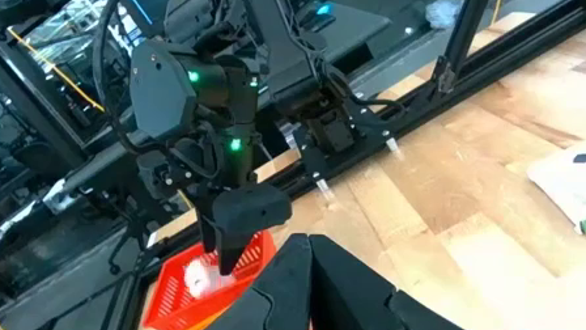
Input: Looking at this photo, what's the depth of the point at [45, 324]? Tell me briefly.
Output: Looks like 2.73 m.
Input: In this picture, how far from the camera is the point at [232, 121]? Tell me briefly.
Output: It's 0.39 m away.
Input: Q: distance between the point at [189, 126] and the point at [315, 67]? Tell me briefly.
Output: I get 0.22 m.
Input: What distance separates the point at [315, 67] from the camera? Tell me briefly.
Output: 0.52 m or so.
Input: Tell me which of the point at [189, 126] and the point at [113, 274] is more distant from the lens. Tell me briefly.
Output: The point at [113, 274] sits farther back.
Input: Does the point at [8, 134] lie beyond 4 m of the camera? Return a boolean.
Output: false
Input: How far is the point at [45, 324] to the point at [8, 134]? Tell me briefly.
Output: About 1.47 m.
